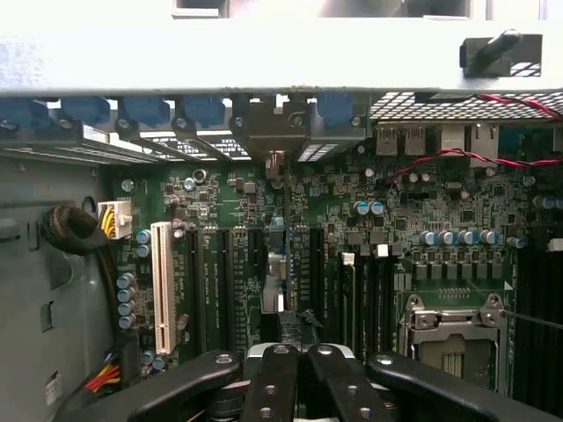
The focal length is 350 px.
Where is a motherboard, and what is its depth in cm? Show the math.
Pixel: (382, 258)
Edge pixels: (118, 250), (517, 269)
Size in the image = √((517 - 118)² + (269 - 250)²) = 399 px
Actual size ≈ 27.4 cm
Distance from the camera = focal length × actual size / size in the image = 350 × 27.4 / 399 = 24.0 cm
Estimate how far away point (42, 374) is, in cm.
17.2
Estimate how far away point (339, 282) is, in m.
0.235
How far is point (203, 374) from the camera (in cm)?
9.1
